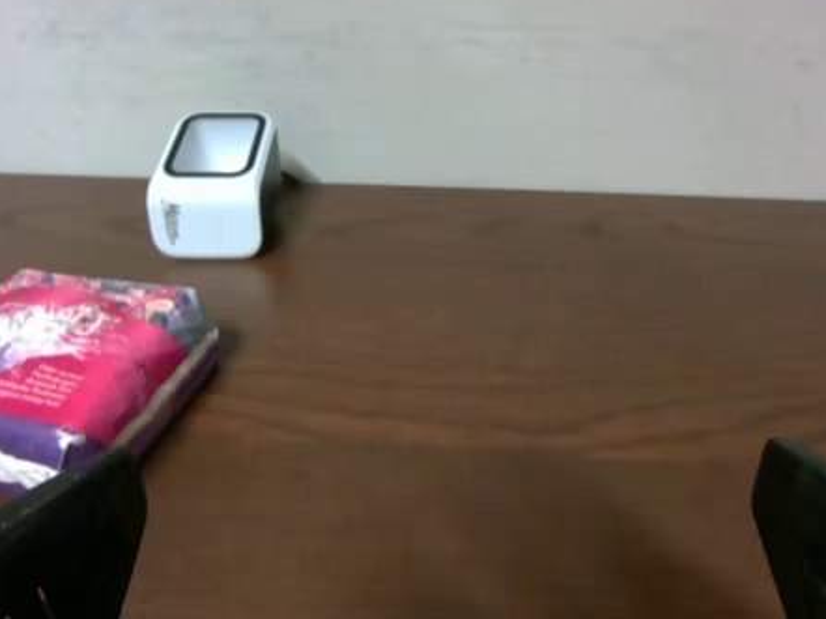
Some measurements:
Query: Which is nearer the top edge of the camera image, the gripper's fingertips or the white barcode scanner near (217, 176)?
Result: the white barcode scanner near (217, 176)
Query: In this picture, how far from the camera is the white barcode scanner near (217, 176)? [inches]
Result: 18.1 inches
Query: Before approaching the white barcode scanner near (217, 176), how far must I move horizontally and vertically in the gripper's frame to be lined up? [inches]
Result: left by 6.7 inches, down by 1.9 inches
